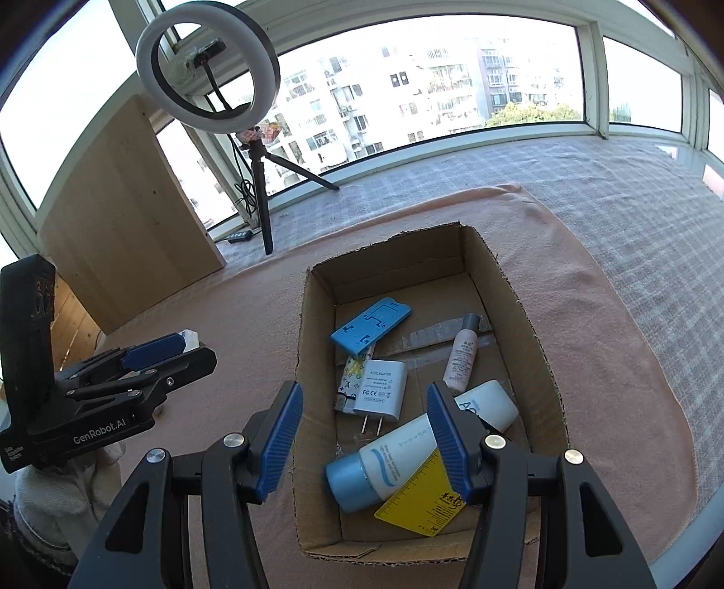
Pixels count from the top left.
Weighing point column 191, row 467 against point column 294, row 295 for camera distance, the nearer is point column 191, row 467.
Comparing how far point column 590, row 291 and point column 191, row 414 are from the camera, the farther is point column 191, row 414.
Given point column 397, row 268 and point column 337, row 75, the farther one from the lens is point column 337, row 75.
